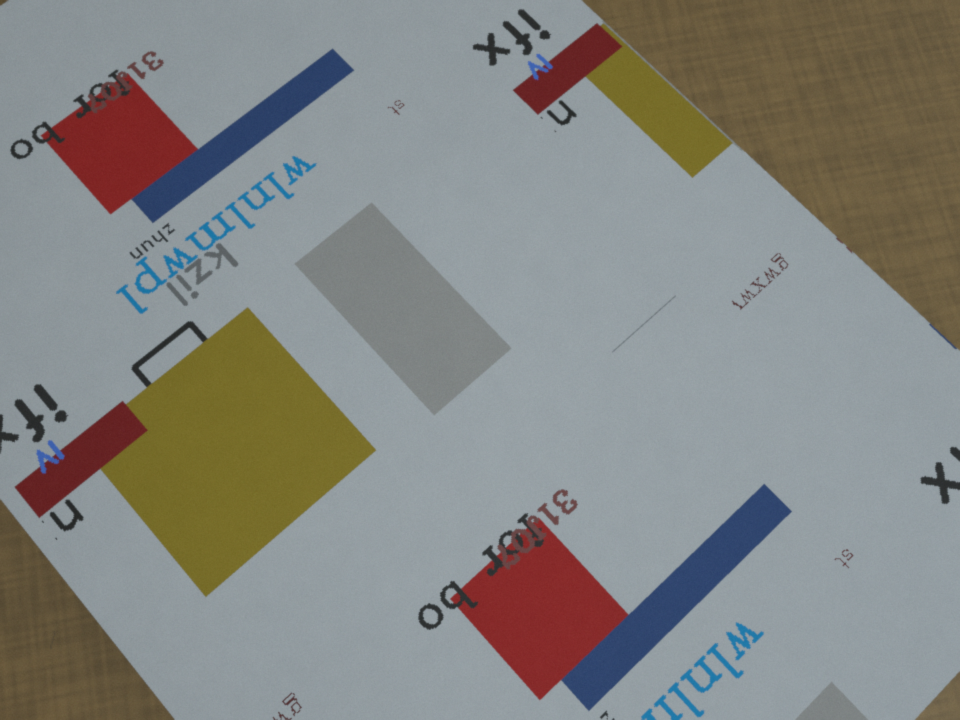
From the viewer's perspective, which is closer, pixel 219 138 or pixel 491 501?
pixel 491 501

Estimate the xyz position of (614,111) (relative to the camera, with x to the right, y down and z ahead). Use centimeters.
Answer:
(3.1, -5.7, 25.3)

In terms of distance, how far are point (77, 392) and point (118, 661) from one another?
0.184 feet

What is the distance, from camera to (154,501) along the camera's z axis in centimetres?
22.4

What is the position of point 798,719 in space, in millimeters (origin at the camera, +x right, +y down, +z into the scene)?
(62, 69, 214)

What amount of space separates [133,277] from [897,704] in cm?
17.9

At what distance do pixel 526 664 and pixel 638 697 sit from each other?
0.074ft

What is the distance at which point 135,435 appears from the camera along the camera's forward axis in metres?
0.228

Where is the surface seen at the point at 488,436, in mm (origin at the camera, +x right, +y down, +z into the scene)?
(2, 16, 230)

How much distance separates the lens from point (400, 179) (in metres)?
0.247

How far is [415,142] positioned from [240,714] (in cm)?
12.7

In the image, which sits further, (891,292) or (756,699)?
(891,292)

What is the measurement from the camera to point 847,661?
218 mm

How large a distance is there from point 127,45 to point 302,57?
41mm

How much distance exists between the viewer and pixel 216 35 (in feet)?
0.844

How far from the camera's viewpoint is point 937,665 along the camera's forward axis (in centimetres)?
21.8

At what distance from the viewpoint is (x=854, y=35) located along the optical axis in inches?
10.91

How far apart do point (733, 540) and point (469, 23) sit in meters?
0.132

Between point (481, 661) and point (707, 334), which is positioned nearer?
point (481, 661)

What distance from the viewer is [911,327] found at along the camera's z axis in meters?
0.239

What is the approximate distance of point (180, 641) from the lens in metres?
0.216
